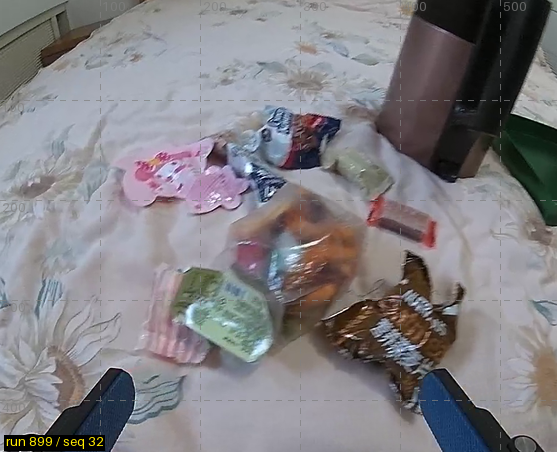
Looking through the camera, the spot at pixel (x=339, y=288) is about 202mm away.
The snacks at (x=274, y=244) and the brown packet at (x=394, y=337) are 91mm apart.
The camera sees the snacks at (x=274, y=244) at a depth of 199mm.
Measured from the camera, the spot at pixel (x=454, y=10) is 233mm away.
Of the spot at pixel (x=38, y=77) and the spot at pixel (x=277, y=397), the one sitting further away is the spot at pixel (x=38, y=77).
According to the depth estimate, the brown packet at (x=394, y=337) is 183mm from the camera.
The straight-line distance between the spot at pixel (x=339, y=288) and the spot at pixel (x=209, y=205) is 133mm.
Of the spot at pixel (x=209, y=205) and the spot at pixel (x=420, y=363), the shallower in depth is the spot at pixel (x=420, y=363).
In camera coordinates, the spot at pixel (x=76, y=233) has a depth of 245mm.
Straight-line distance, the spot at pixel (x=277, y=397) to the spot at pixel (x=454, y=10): 349mm.
